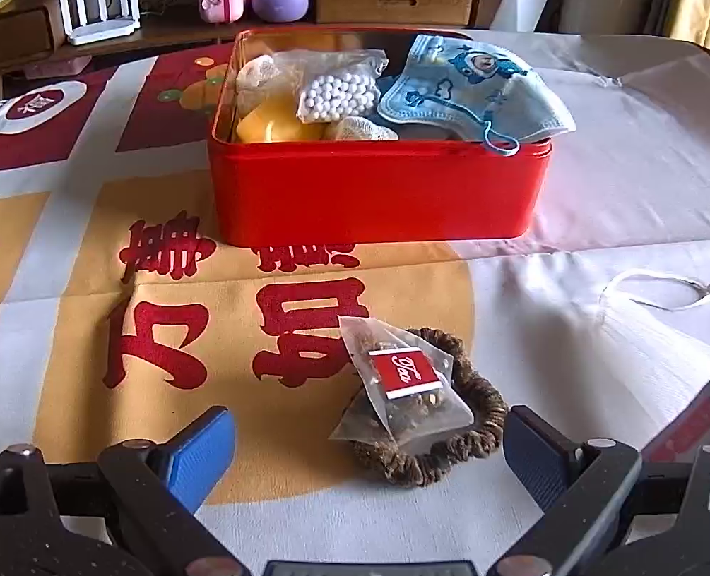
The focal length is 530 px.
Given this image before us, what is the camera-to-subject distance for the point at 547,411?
0.211 meters

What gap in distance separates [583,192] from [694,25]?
1.515 meters

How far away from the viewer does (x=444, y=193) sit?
10.41 inches

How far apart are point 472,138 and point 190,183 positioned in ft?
0.564

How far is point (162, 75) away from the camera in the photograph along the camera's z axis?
431 mm

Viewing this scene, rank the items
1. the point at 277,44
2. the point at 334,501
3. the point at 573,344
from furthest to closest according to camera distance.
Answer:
the point at 277,44 → the point at 573,344 → the point at 334,501

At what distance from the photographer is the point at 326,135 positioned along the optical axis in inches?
11.36

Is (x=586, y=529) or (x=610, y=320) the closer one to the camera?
(x=586, y=529)

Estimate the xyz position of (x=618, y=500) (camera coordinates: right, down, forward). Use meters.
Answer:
(0.043, 0.035, 0.074)

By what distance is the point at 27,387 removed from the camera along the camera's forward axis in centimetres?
20.4

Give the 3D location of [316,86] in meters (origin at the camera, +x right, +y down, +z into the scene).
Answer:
(-0.021, -0.111, 0.276)

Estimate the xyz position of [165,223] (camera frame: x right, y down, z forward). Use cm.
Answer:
(-10.8, -3.7, 28.8)

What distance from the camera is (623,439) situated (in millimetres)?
199

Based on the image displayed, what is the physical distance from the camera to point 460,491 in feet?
0.608

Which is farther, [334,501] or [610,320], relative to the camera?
[610,320]

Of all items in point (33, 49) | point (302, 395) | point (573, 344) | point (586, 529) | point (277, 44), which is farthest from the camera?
point (33, 49)

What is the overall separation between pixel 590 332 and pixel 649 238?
0.367ft

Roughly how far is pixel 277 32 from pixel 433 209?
20.4 centimetres

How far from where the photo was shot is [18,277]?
0.826ft

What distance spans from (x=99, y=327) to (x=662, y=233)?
0.339m

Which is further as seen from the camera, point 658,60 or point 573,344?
point 658,60

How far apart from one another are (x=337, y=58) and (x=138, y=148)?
0.500 ft

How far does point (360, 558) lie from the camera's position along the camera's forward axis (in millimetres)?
166
